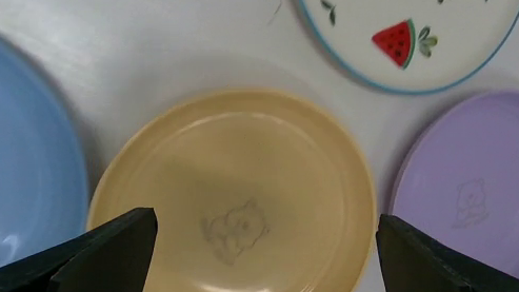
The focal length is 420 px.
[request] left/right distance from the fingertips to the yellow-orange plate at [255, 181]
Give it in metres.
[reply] left by 0.012 metres
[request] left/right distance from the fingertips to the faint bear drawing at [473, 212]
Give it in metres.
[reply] right by 0.180 metres
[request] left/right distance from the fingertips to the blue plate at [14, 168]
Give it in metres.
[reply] left by 0.148 metres
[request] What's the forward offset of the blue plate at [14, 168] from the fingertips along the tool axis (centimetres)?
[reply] 7.0 centimetres
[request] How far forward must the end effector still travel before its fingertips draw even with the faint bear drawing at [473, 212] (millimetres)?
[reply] 130 millimetres
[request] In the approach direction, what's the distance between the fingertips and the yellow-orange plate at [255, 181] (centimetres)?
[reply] 9.9 centimetres
